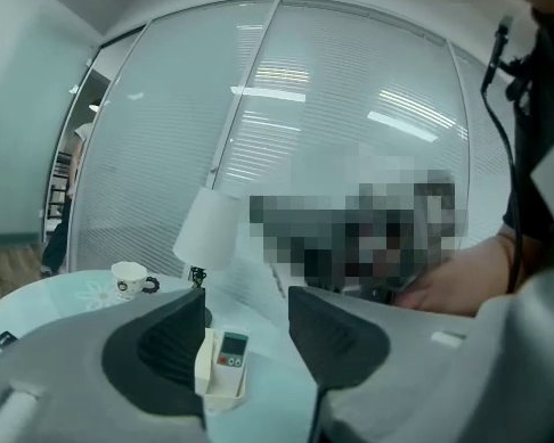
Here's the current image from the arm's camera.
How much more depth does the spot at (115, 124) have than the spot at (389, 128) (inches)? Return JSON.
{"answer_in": 3.6}
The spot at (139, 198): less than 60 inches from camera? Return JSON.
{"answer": true}
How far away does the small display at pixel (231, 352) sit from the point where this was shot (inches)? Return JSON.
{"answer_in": 10.4}
